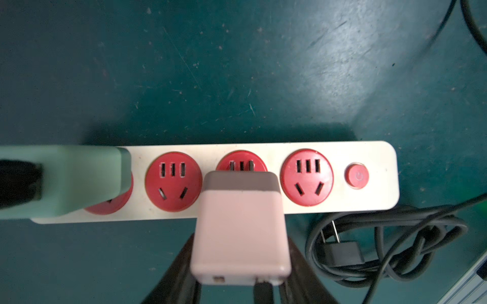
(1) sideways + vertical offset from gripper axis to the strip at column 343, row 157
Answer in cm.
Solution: 7.8 cm right and 2.3 cm up
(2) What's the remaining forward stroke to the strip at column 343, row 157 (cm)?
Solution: about 5.1 cm
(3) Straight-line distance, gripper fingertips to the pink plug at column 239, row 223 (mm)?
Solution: about 27 mm
